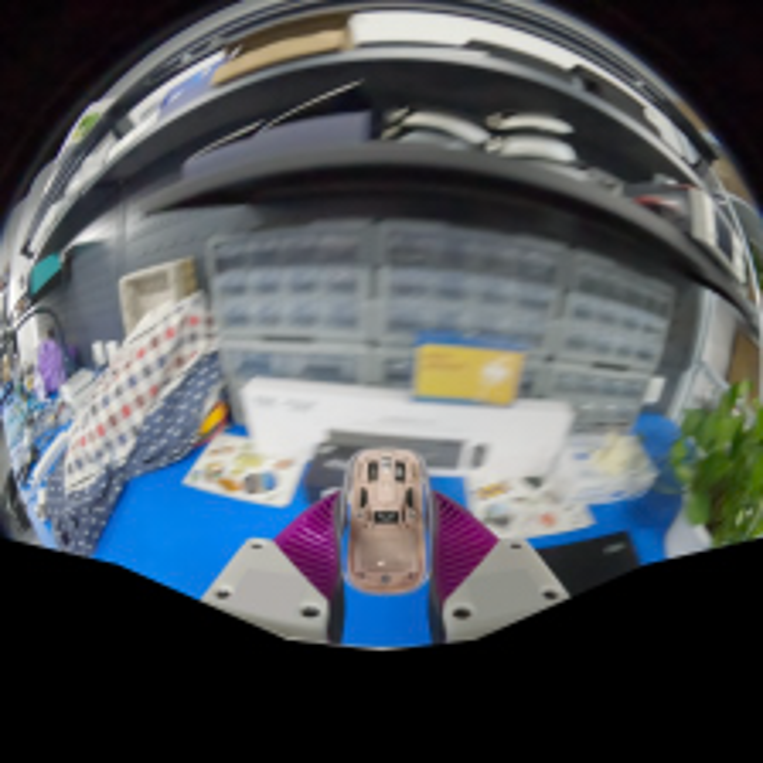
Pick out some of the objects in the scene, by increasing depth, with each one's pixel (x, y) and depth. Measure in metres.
yellow box: [447, 372], 0.396 m
sticker sheet: [512, 509], 0.408 m
white keyboard box: [526, 437], 0.431 m
sticker sheet: [229, 464], 0.481 m
beige basket: [144, 291], 0.604 m

